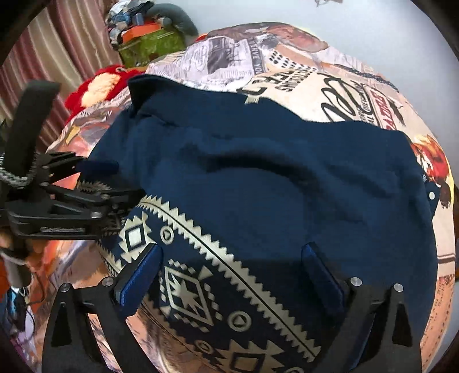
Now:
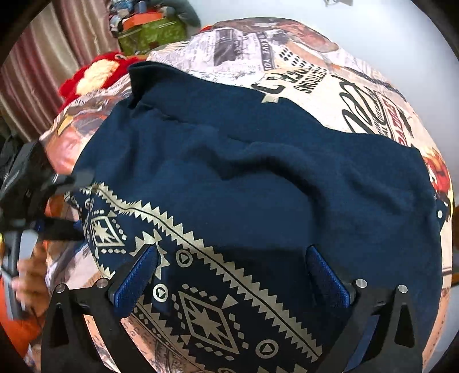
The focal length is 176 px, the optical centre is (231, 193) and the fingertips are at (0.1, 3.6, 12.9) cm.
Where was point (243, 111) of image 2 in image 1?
[227, 112]
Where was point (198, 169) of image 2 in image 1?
[191, 166]
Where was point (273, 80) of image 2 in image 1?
[257, 83]
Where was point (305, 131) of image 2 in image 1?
[284, 125]
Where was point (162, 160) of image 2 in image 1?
[159, 161]
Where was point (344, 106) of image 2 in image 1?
[325, 99]
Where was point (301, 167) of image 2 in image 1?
[283, 159]
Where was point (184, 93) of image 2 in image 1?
[178, 101]
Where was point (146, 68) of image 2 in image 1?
[144, 80]
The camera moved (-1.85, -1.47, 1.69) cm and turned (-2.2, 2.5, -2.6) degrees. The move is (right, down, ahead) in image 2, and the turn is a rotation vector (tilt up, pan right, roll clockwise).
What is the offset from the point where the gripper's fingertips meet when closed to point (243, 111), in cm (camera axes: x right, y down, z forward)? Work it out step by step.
Same point in image 1: (227, 112)
Lens distortion: small
Without the rotation = (227, 112) rotated by (2.2, -2.5, 2.6) degrees = (223, 103)
Parallax in x = 223 - 243 = -20 px
Pixels from centre = 223 - 231 = -8 px
Depth = (focal length * move right - pixels from centre * move ahead) / parallax = (176 * (-1.85) - (-8) * 1.69) / (-20) = (-325.6 - (-13.52)) / (-20) = -312.08 / (-20) = 15.6 cm
Right of the camera ≈ 1.2 cm
Down from the camera ≈ -7.9 cm
Offset = (right, down, depth) - fingertips = (1.2, -7.9, 15.6) - (0.1, 3.6, 12.9) = (1.1, -11.5, 2.7) cm
Would closing now pinch that exact spot? no
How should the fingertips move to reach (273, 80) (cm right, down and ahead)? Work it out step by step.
Same point in image 1: (257, 83)
Lens distortion: too large to triangulate
Depth by eye ≈ 19.0 cm
Right of the camera ≈ 5.5 cm
Down from the camera ≈ -14.8 cm
Offset = (right, down, depth) - fingertips = (5.5, -14.8, 19.0) - (0.1, 3.6, 12.9) = (5.4, -18.4, 6.1) cm
Would closing now pinch that exact spot? no
